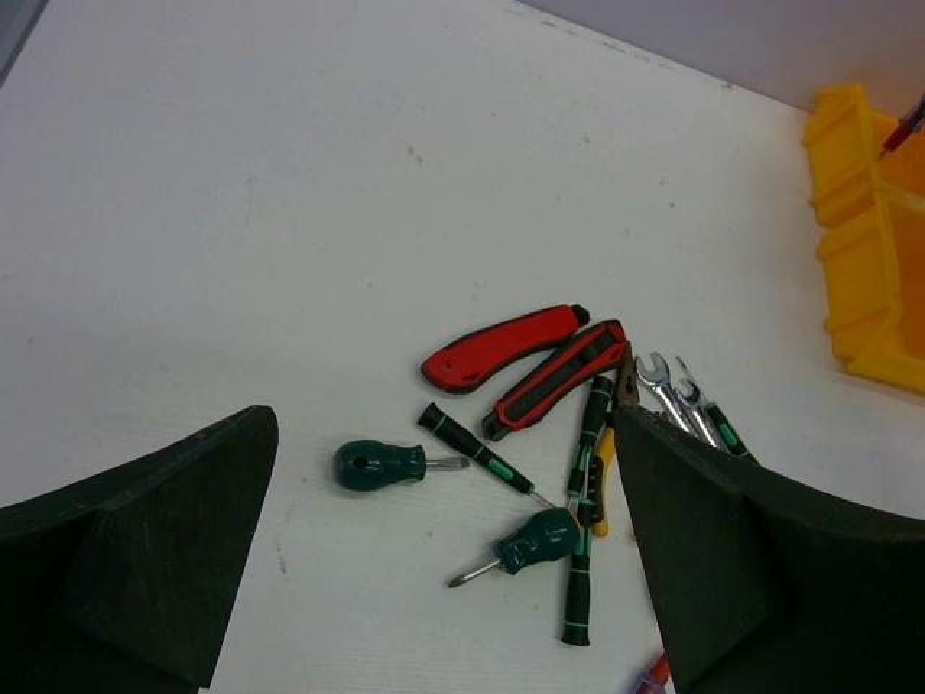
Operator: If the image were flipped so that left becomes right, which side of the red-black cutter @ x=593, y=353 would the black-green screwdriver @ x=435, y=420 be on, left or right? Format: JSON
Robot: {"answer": "right"}
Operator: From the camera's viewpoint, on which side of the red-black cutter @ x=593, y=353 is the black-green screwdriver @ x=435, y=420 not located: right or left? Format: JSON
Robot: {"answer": "right"}
